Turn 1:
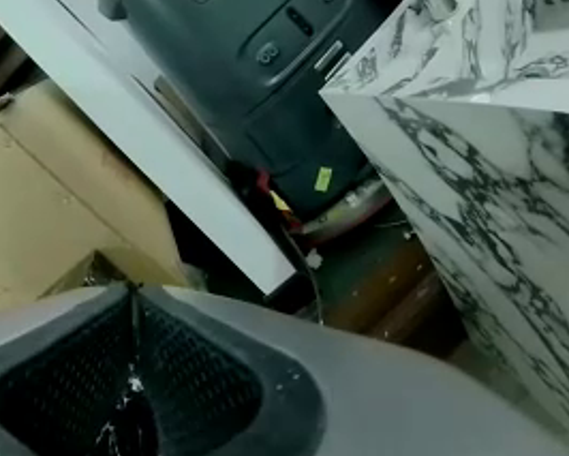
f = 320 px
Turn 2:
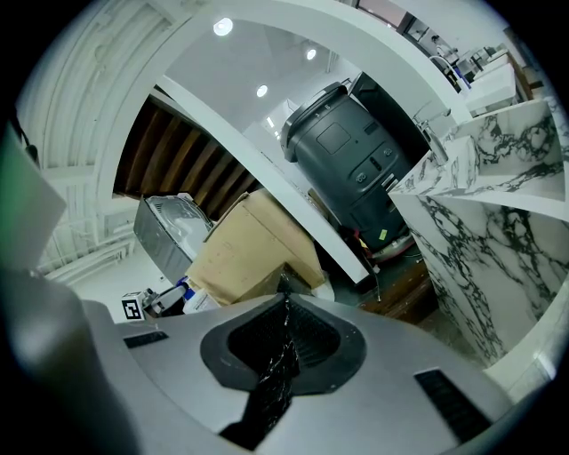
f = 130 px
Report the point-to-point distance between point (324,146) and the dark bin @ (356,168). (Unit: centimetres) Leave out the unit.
21
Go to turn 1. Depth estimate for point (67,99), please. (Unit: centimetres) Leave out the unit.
55
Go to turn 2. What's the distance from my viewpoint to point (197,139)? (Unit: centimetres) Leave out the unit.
130
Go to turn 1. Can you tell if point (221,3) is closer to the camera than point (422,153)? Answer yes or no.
no
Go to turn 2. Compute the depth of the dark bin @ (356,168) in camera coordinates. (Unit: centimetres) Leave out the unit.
62
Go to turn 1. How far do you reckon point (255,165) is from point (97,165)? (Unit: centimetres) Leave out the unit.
48
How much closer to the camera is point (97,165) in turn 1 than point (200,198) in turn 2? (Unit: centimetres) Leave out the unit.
142
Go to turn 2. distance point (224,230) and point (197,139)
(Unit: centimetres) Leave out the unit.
166
